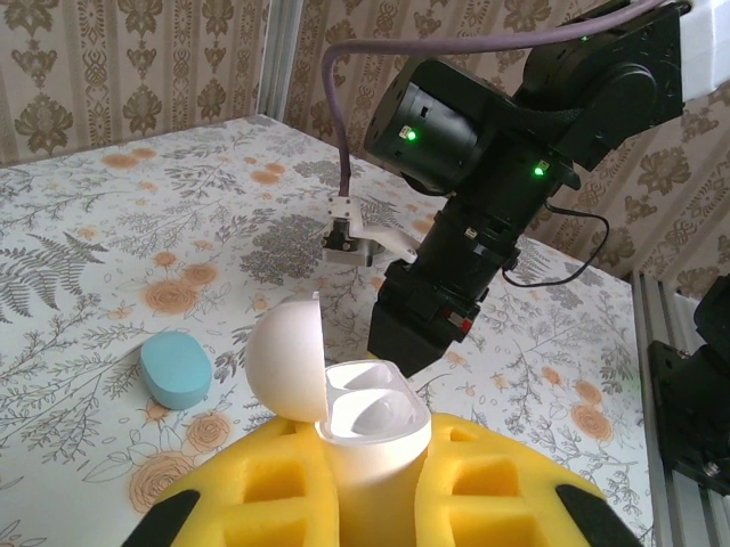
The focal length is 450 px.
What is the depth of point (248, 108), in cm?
85.6
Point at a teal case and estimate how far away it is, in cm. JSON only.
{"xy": [175, 370], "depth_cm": 30.4}
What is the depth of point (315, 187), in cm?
64.8
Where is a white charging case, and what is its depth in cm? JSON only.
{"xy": [376, 401], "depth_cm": 8.4}
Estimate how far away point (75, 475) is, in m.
0.26
